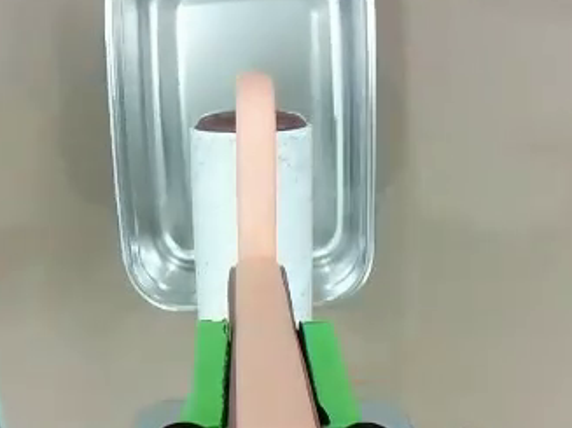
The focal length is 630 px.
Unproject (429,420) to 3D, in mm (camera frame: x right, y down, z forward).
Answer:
(97, 140, 405)

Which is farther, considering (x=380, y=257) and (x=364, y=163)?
(x=380, y=257)

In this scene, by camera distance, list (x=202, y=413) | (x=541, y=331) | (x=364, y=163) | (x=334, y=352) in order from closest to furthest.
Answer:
(x=202, y=413), (x=334, y=352), (x=364, y=163), (x=541, y=331)

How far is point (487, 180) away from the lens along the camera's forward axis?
36.4 centimetres

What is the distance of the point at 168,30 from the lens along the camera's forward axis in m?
0.34

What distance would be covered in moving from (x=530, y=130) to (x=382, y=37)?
0.345 ft

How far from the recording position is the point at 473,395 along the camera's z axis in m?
0.40

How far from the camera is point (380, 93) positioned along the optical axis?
0.35m

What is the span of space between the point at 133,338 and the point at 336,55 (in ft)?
0.70

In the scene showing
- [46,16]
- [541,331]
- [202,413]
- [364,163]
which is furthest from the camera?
[541,331]

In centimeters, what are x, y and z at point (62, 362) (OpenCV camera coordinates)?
(-14.7, 9.8, 39.2)

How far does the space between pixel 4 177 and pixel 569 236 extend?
0.35 meters

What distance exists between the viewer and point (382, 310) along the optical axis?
1.259ft

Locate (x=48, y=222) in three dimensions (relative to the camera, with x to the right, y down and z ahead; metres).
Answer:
(-0.145, 0.005, 0.368)

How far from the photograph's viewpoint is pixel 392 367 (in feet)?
1.29

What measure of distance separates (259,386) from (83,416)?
13.02 inches

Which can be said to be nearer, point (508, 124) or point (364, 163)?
point (364, 163)

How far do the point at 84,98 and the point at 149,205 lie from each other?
0.241ft

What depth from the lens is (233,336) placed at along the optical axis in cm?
13.8

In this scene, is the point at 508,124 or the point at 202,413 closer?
the point at 202,413

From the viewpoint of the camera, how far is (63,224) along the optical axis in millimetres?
368

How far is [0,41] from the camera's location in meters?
0.34

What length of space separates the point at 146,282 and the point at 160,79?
0.372 ft
